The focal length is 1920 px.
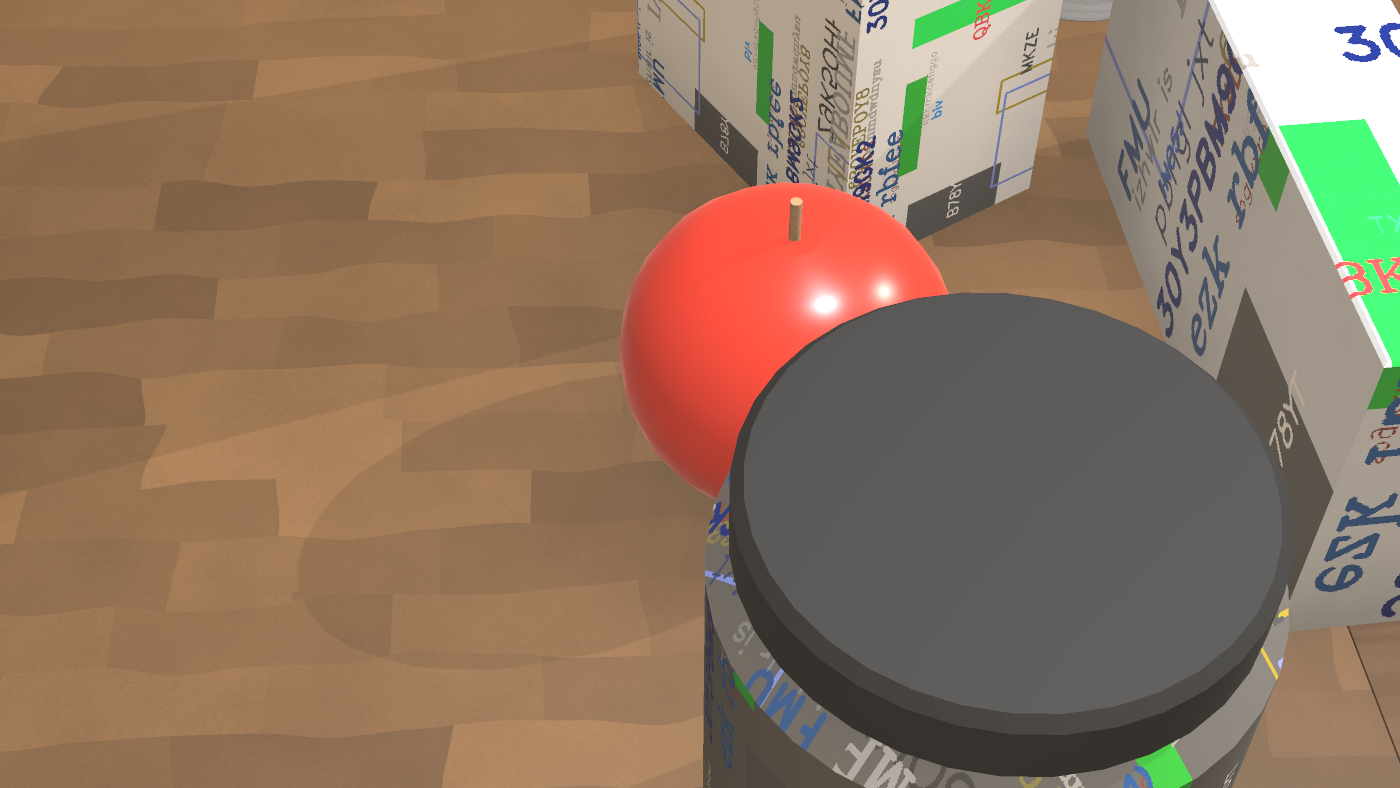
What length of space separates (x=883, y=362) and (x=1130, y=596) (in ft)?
0.178

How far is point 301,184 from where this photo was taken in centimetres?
51.0

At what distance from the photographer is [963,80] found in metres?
0.461

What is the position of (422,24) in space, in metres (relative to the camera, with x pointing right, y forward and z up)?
(-0.080, 0.555, 0.107)

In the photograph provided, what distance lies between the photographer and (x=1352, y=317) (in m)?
0.362

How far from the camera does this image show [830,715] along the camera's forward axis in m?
0.273

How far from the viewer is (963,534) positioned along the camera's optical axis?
0.902ft

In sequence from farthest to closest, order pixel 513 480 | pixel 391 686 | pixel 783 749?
pixel 513 480 > pixel 391 686 > pixel 783 749

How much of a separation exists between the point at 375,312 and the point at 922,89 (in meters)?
0.145

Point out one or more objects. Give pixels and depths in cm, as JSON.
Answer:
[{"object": "jar", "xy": [992, 560], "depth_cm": 27.2}]

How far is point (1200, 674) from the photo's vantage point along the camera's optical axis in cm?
26.0

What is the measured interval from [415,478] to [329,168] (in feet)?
0.365

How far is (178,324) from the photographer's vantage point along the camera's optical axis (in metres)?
0.476

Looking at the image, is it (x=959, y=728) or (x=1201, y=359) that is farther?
(x=1201, y=359)

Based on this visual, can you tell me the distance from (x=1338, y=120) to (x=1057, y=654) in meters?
0.182

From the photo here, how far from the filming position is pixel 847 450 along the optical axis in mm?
285

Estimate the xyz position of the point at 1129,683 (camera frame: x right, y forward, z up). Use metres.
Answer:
(0.058, 0.258, -0.039)

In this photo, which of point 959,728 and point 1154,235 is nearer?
point 959,728
